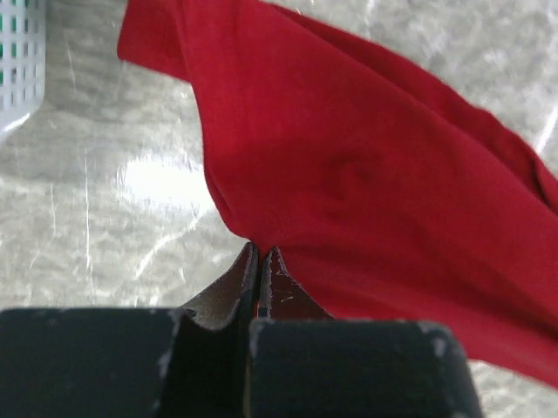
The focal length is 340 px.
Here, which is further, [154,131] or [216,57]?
[154,131]

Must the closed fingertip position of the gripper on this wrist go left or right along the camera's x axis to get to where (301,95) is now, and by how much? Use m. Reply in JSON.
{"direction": "right", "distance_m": 0.019}

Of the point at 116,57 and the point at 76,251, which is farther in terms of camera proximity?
the point at 76,251

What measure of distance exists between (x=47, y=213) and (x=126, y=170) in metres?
0.067

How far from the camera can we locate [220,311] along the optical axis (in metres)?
0.077

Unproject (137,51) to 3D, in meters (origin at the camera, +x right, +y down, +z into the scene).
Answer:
(-0.079, -0.090, 0.190)

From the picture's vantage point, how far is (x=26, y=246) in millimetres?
239

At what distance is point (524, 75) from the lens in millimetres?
203

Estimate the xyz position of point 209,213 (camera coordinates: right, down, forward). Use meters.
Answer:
(-0.046, 0.002, 0.233)

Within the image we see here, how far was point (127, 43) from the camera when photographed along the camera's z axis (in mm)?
188

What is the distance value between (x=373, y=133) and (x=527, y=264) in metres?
0.142

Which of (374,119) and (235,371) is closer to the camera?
(235,371)

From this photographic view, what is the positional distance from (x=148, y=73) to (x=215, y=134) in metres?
0.053

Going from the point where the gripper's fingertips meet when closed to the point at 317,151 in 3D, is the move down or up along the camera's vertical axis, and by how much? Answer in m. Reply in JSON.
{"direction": "up", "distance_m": 0.054}

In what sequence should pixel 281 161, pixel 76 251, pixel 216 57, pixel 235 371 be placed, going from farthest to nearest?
pixel 76 251 → pixel 281 161 → pixel 216 57 → pixel 235 371

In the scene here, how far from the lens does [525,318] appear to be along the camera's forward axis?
0.807ft

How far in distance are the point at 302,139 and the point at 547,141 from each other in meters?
0.161

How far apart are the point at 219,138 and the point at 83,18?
9.8cm

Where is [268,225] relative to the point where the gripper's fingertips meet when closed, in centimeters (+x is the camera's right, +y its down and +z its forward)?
(0.1, -0.9, 5.6)

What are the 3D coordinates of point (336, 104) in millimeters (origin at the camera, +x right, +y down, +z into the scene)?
(34, -61, 195)

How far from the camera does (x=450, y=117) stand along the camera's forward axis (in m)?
0.205

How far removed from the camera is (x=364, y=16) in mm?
189

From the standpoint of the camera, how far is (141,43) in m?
0.188

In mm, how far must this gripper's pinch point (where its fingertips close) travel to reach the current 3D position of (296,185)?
71

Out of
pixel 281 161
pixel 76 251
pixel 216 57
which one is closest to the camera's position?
pixel 216 57

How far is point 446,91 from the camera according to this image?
0.200m

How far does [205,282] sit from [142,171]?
93 mm
